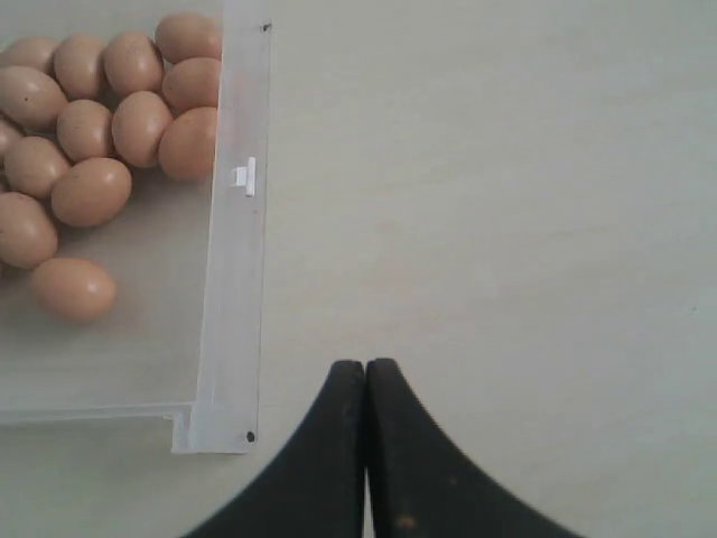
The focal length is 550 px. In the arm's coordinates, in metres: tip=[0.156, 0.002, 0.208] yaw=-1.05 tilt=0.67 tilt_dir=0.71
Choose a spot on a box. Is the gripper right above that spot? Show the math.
Box: at (173, 355)
Where the gripper would land: (405, 412)
Gap right in the image: about -0.156 m
Gap up in the image: about 0.036 m
Image right, in the arm's axes = (cos(yaw), sin(yaw)) = (cos(-1.05), sin(-1.05)) = (0.498, -0.867)
Image up, in the arm's axes = (-sin(yaw), cos(yaw)) = (0.867, 0.498)
Move = gap right * image right + gap up * image up = -0.156 * (0.498, -0.867) + 0.036 * (0.867, 0.498) = (-0.046, 0.153) m
Target = tip + move = (0.156, 0.002) + (-0.046, 0.153) = (0.110, 0.155) m
Length of the move = sqrt((-0.046)^2 + 0.153^2) = 0.160 m
Lined up (within 0.02 m)? 0.160 >= 0.02, so no
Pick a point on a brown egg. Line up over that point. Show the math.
Brown egg: at (75, 288)
Where the gripper would land: (405, 412)
Gap right in the image: about -0.206 m
Gap up in the image: about 0.075 m
Image right, in the arm's axes = (cos(yaw), sin(yaw)) = (cos(-1.05), sin(-1.05)) = (0.498, -0.867)
Image up, in the arm's axes = (-sin(yaw), cos(yaw)) = (0.867, 0.498)
Move = gap right * image right + gap up * image up = -0.206 * (0.498, -0.867) + 0.075 * (0.867, 0.498) = (-0.038, 0.216) m
Target = tip + move = (0.156, 0.002) + (-0.038, 0.216) = (0.118, 0.218) m
Length of the move = sqrt((-0.038)^2 + 0.216^2) = 0.219 m
Already lined up (within 0.02 m)? 0.219 >= 0.02, so no
